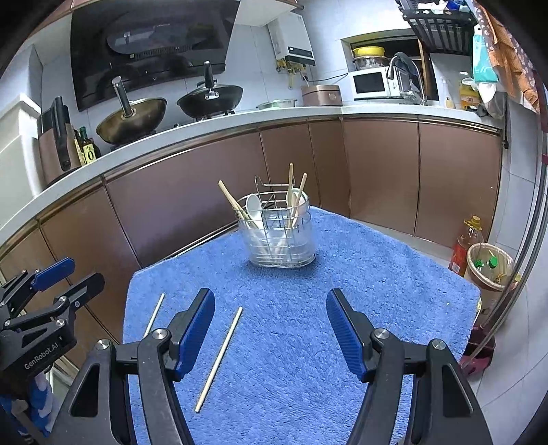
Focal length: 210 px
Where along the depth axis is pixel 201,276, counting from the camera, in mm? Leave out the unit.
446

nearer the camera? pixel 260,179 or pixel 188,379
pixel 188,379

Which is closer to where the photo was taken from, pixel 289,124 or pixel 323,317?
pixel 323,317

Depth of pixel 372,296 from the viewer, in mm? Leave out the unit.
308

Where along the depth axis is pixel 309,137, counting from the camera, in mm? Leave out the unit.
890

